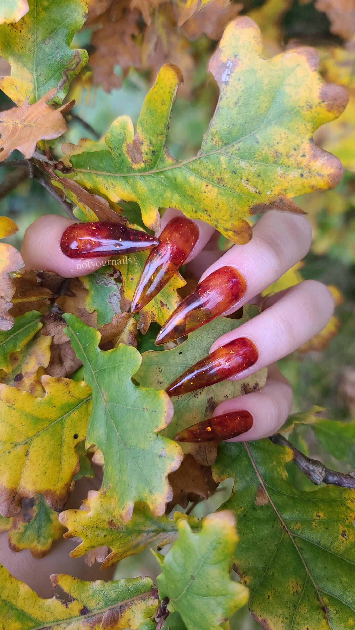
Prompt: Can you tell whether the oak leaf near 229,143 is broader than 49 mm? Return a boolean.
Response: true

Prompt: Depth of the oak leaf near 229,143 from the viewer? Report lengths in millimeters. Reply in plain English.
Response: Seen from the camera, the oak leaf near 229,143 lies at a depth of 167 mm.

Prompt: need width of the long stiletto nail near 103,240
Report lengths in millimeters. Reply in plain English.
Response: Width-wise, the long stiletto nail near 103,240 comes in at 13 mm.

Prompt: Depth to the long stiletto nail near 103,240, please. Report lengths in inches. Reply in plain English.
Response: The long stiletto nail near 103,240 is at a depth of 7.5 in.

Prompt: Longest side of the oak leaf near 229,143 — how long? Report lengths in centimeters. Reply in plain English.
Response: Based on the photo, the length of the oak leaf near 229,143 is estimated at 9.0 cm.

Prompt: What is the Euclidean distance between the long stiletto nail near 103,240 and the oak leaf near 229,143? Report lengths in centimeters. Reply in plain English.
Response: The long stiletto nail near 103,240 and the oak leaf near 229,143 sit about 5.9 cm from each other.

